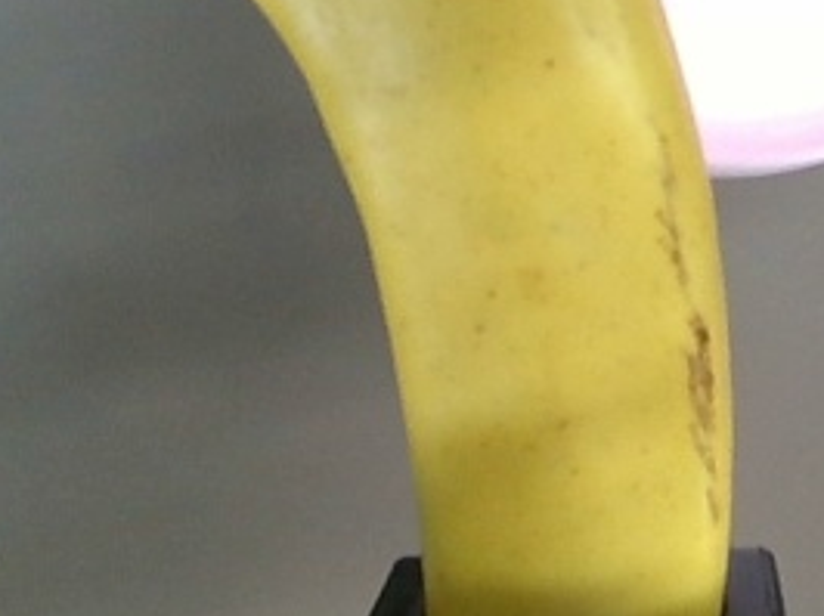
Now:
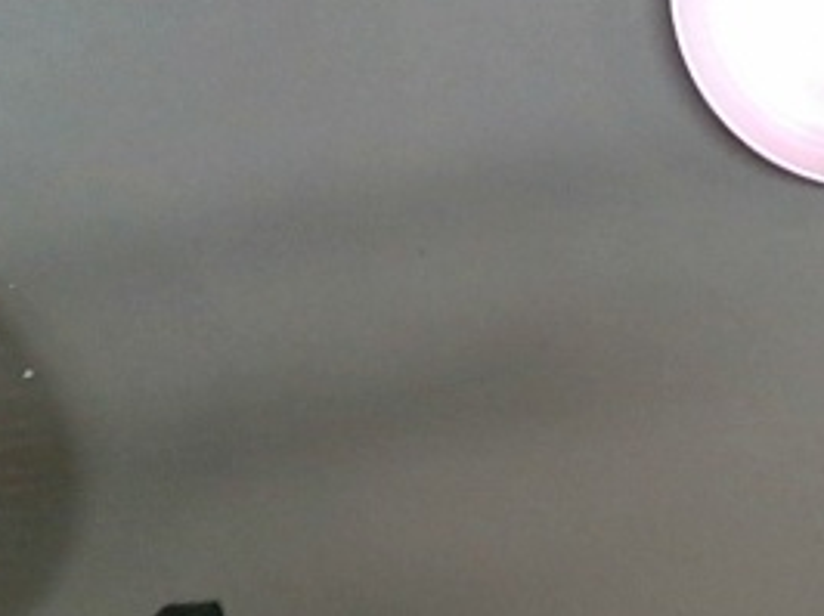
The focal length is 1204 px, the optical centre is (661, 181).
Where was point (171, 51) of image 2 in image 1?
out of view
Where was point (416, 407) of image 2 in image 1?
[65, 542]
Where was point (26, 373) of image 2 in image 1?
out of view
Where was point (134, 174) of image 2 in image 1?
out of view
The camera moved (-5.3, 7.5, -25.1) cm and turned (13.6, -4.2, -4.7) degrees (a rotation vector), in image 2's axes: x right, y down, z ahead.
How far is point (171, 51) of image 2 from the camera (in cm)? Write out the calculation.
In image 1: out of view, so can't triangulate
Estimated depth: about 58.3 cm
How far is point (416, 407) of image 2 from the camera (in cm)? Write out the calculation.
In image 1: (65, 542)
Lens distortion: small
With the camera's turn undone = (65, 542) rotated by (-13.6, 4.2, 4.7) degrees = (77, 811)
Shift in y = 811 - 407 = 404 px
Pixels from centre = 811 - 181 = 630 px
Depth = (focal length * move down - pixels from centre * move ahead) / shift = (1204 * 7.5 - 630 * (-25.1)) / 404 = (9030 - (-15813)) / 404 = 24843 / 404 = 61.5 cm
